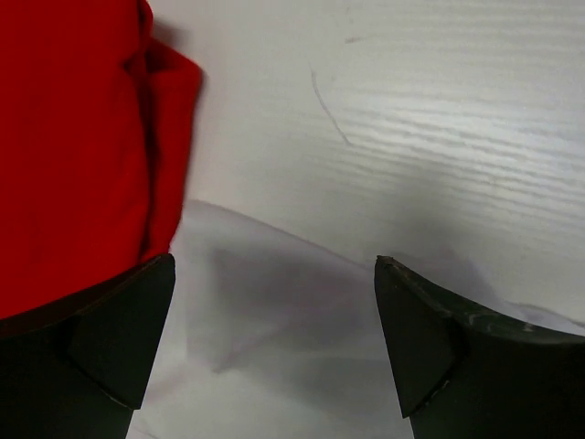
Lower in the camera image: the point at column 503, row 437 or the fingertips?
The point at column 503, row 437.

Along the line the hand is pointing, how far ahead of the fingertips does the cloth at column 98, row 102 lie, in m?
Roughly 0.074 m.

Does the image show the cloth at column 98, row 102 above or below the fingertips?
Above.

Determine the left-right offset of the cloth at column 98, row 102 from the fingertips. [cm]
8.8 cm to the left.

